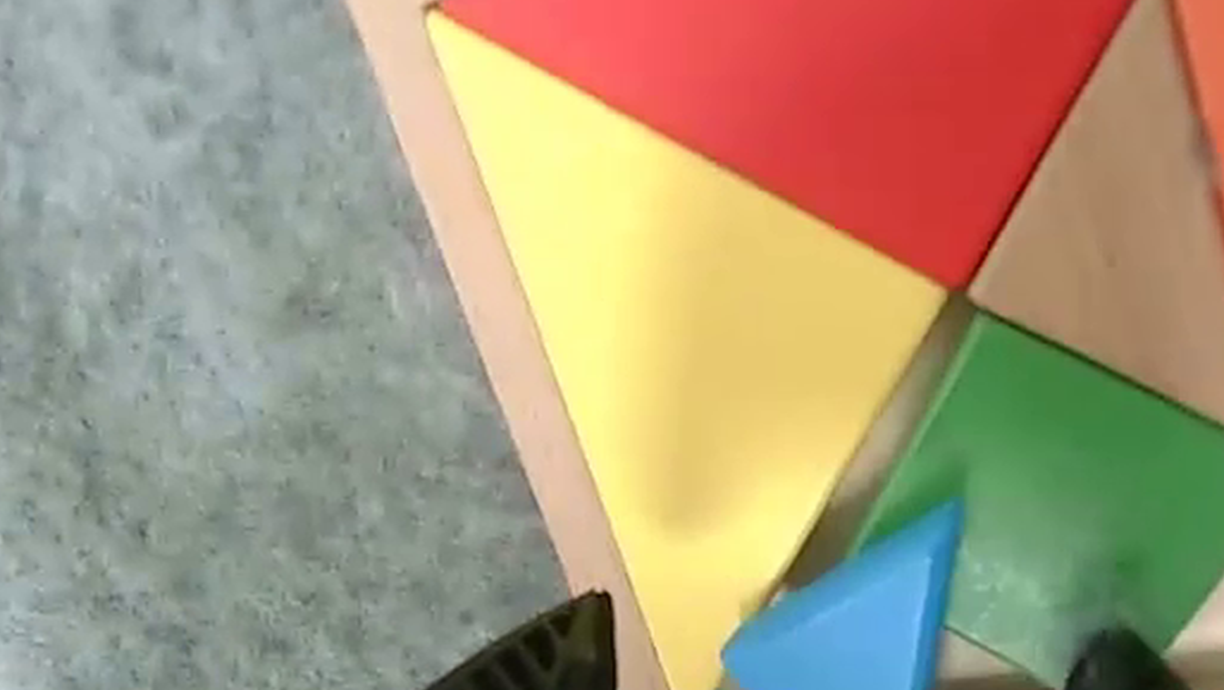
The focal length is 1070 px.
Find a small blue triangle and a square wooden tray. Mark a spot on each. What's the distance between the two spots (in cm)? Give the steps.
Small blue triangle: at (862, 624), depth ≈ 13.0 cm
Square wooden tray: at (449, 196), depth ≈ 14.0 cm
Difference in the image plane ≈ 7.5 cm
Depth difference = 14.0 - 13.0 = 1.0 cm
Total distance = √(difference in the image plane² + depth difference²) = √(7.5² + 1.0²) = 7.6 cm
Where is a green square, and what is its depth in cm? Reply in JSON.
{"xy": [1065, 495], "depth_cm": 12.2}
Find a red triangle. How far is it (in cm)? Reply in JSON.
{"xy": [850, 29], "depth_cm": 11.5}
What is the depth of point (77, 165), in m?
0.17
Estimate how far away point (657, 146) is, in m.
0.13
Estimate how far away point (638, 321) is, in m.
0.14
